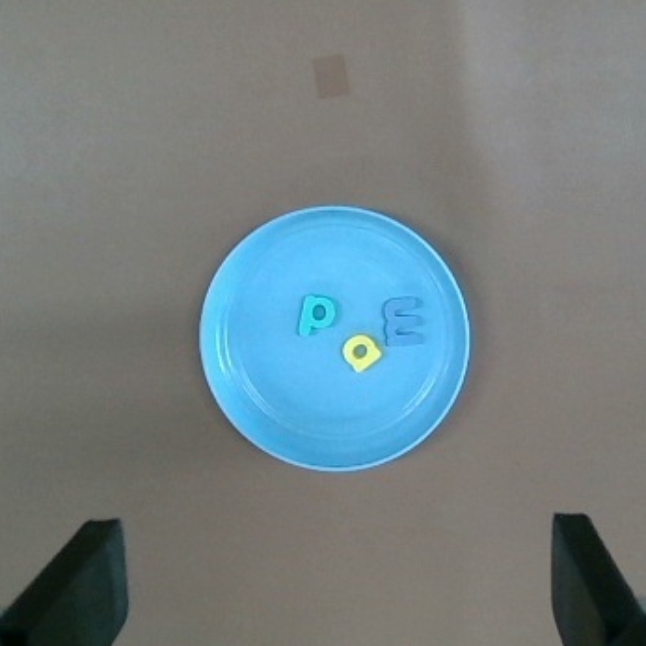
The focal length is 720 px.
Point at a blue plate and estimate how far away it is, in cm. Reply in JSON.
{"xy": [334, 323], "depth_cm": 54.6}
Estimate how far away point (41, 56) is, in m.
0.538
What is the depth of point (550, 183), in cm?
54.0
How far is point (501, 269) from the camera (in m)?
0.547
